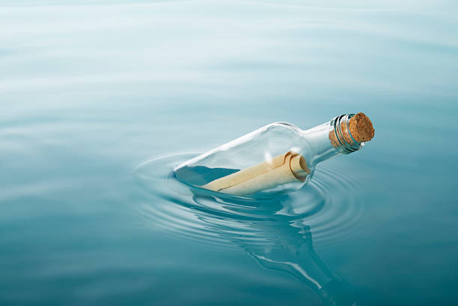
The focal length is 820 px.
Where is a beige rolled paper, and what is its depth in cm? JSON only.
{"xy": [263, 175], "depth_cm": 81.6}
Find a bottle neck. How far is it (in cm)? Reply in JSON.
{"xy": [331, 139], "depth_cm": 79.5}
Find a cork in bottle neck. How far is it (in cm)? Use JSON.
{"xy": [350, 132], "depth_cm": 77.1}
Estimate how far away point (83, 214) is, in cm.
82.6
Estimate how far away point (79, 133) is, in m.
1.064
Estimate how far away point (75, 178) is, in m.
0.910
